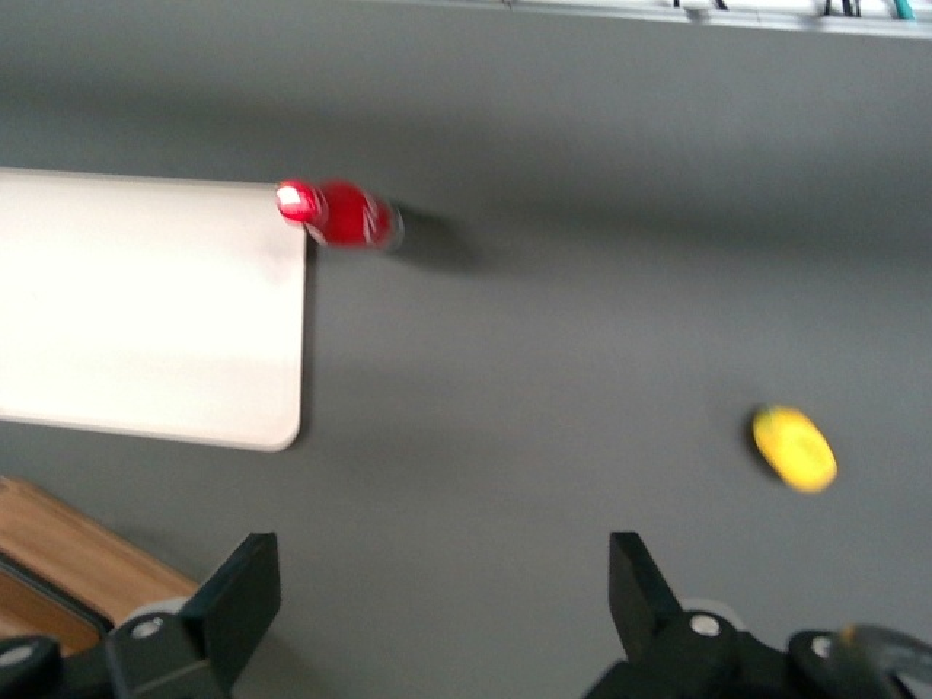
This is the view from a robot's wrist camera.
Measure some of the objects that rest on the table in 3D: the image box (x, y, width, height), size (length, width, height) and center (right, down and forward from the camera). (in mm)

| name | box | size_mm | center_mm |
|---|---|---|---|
| red bottle | [277, 179, 126, 70] | [49, 46, 184] | [-90, -108, 466] |
| yellow oval object | [751, 406, 86, 88] | [83, 52, 44] | [303, 91, 522] |

